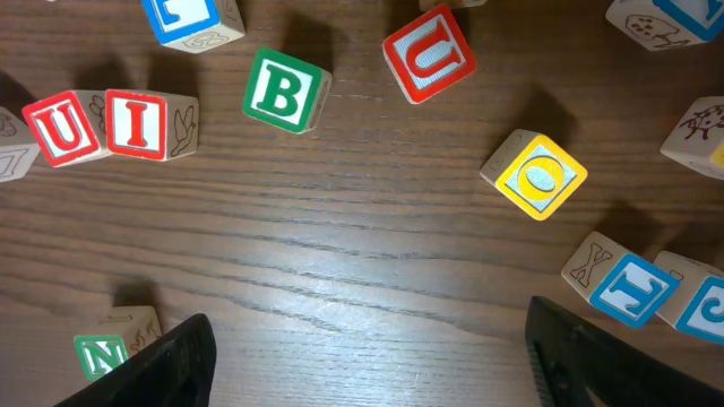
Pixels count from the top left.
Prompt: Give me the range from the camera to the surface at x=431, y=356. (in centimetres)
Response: Somewhere near 22.3cm.

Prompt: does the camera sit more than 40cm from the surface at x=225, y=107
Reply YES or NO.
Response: NO

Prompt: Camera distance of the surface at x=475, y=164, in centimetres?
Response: The surface at x=475, y=164 sits about 19.1cm away.

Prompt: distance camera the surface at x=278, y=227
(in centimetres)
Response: That's 20.9cm.

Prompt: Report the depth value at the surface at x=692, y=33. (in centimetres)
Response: About 14.2cm from the camera.

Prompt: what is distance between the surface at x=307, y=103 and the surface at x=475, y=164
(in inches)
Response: About 3.6in, straight-line.

